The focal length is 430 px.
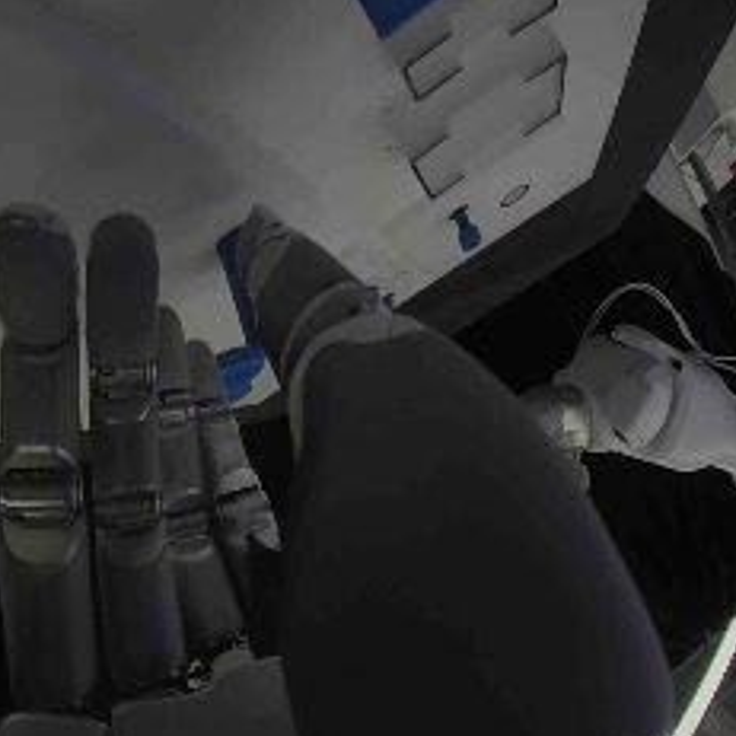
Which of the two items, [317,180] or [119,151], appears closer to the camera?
[119,151]

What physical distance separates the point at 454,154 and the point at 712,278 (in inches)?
63.88

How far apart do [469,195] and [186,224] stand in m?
0.162

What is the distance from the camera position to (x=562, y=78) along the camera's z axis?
14.0cm

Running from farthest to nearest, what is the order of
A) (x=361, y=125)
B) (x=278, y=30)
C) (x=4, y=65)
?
(x=361, y=125)
(x=278, y=30)
(x=4, y=65)

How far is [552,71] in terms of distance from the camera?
135 mm

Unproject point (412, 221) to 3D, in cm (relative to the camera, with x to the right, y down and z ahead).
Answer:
(2.6, -6.7, 24.2)

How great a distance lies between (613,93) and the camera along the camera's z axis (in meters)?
0.208

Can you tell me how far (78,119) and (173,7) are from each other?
3.0cm

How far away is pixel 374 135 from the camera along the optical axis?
0.154 metres

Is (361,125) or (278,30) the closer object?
(278,30)

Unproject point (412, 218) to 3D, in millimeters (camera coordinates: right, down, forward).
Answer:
(25, -67, 237)

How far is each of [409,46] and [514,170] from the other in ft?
0.487

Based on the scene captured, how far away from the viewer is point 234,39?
88 millimetres

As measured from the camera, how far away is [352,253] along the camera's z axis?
0.236 meters

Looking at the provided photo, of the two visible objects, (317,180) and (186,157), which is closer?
(186,157)

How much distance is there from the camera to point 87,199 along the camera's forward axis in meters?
0.098

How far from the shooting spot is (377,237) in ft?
0.776

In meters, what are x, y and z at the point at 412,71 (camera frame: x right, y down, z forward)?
(0.014, -0.070, 0.117)

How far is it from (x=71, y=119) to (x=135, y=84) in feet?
0.052

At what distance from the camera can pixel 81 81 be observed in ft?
0.231

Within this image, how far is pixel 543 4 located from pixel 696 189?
1811 millimetres

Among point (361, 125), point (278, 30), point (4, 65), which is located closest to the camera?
point (4, 65)
